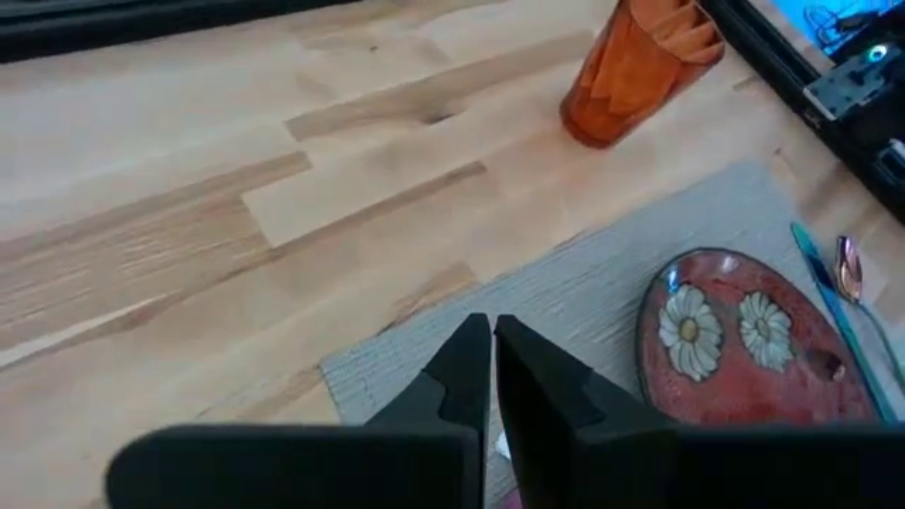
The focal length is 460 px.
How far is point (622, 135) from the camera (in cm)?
41.2
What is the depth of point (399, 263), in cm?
31.4
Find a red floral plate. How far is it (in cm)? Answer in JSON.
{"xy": [745, 361], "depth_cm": 35.9}
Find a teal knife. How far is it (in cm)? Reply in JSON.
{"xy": [809, 249], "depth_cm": 47.2}
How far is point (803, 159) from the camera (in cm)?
54.2
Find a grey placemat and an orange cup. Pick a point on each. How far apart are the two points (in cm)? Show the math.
Grey placemat: pixel (573, 291), depth ~ 35.1 cm
Orange cup: pixel (658, 48), depth ~ 33.1 cm
Offset in the image plane ~ 18.8 cm
Depth offset = 35.1 - 33.1 = 2.0 cm
Distance = sqrt(offset in the image plane**2 + depth offset**2) = sqrt(18.8**2 + 2.0**2) = 18.9 cm
